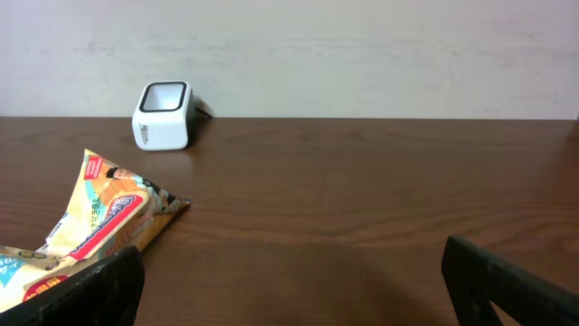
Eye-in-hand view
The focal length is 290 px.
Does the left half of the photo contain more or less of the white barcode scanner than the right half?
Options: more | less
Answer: more
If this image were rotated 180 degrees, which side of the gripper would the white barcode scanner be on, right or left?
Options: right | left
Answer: right
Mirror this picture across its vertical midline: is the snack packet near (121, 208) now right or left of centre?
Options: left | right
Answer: right
